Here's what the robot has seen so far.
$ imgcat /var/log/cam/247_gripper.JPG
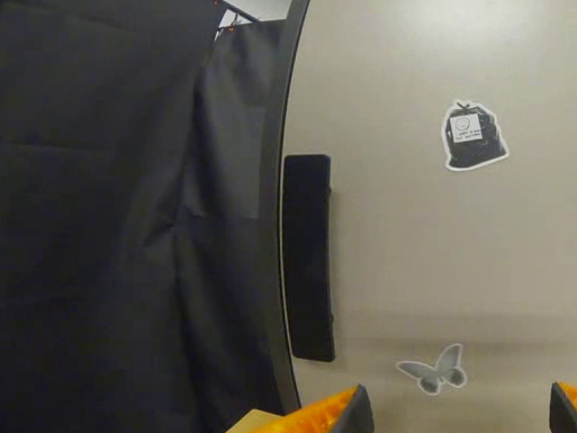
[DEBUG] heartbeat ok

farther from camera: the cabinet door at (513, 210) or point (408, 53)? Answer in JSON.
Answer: {"estimate": "point (408, 53)"}
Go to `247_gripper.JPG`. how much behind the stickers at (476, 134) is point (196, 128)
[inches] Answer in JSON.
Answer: {"estimate_in": 37.1}
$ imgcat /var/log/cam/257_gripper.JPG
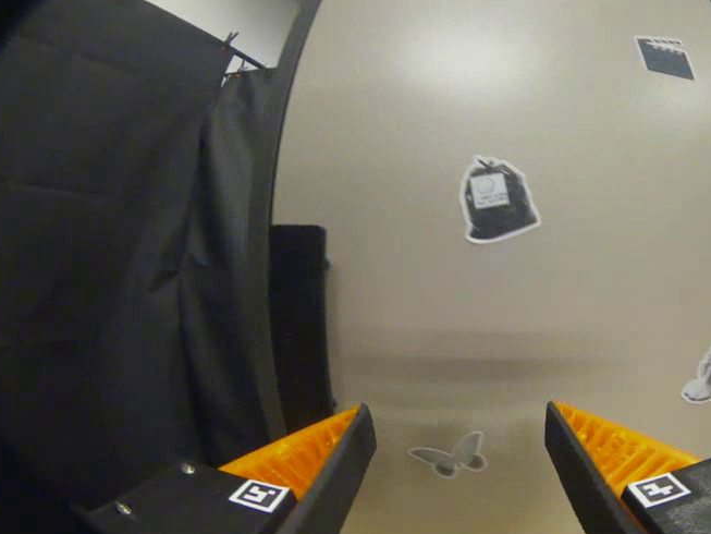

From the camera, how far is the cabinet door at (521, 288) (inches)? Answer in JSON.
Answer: {"estimate_in": 6.9}
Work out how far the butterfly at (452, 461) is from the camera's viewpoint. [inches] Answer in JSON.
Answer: {"estimate_in": 7.8}
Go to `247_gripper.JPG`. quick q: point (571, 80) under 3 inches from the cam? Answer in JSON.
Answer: {"estimate": false}
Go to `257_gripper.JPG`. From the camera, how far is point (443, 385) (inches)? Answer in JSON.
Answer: {"estimate_in": 7.6}
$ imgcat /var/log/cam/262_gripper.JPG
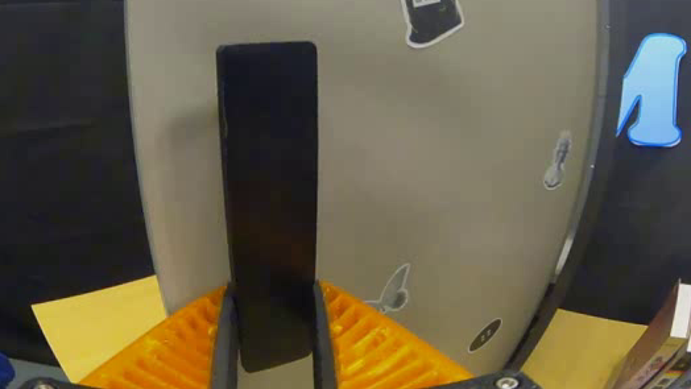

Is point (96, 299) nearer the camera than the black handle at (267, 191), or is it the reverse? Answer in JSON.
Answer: {"estimate": "black handle at (267, 191)"}
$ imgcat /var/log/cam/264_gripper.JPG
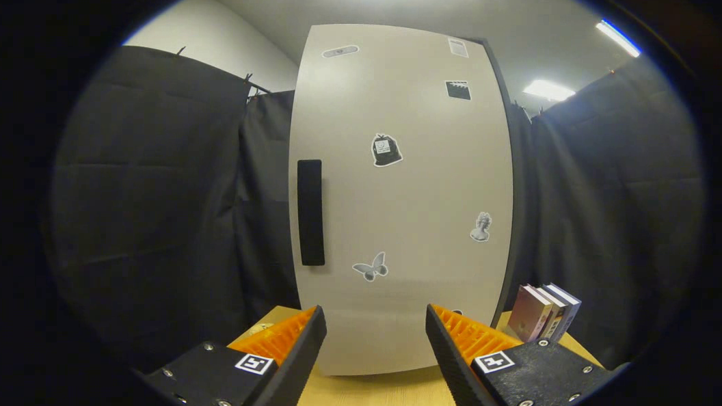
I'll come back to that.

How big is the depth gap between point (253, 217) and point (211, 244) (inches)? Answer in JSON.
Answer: {"estimate_in": 5.9}
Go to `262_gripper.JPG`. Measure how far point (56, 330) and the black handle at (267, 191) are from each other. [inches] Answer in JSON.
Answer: {"estimate_in": 21.2}
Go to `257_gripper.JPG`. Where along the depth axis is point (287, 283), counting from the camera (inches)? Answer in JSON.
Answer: {"estimate_in": 7.4}
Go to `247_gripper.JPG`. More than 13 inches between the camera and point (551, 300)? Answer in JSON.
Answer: {"estimate": false}
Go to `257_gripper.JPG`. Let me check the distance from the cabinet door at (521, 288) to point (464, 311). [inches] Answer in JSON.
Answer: {"estimate_in": 1.3}
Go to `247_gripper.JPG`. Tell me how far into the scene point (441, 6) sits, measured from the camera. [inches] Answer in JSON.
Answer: {"estimate_in": 8.5}
